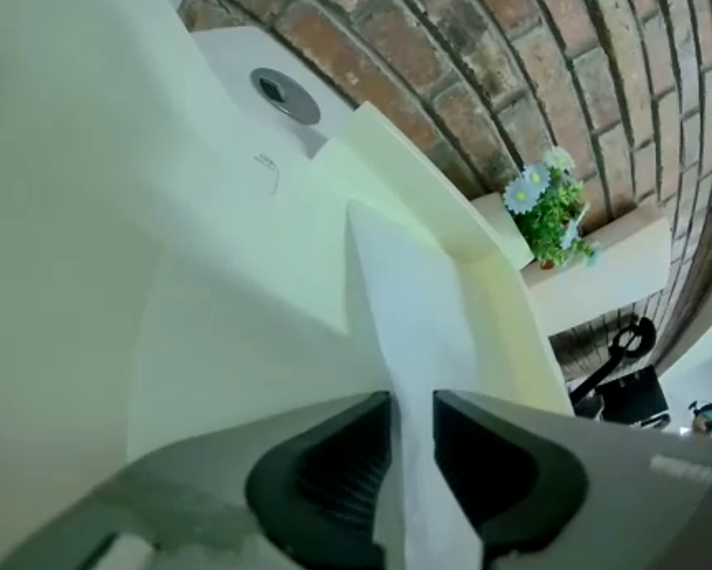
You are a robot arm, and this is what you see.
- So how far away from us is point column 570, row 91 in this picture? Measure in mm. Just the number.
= 176
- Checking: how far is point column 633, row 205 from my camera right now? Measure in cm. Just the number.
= 26.8
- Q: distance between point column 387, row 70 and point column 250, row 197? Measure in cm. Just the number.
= 22.4
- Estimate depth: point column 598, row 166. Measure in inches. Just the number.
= 9.3
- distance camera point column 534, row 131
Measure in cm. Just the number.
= 22.8
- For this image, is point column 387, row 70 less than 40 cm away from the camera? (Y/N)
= Y
